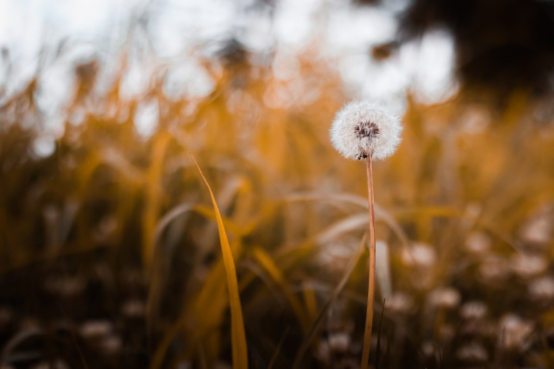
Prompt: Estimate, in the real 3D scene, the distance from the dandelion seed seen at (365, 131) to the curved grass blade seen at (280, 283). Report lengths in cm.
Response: about 19.3 cm

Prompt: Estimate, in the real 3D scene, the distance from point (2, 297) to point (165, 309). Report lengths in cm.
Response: about 17.3 cm

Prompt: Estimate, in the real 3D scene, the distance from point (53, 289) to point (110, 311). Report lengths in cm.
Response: about 6.6 cm

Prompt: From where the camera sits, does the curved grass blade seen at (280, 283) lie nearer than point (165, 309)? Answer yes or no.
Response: yes

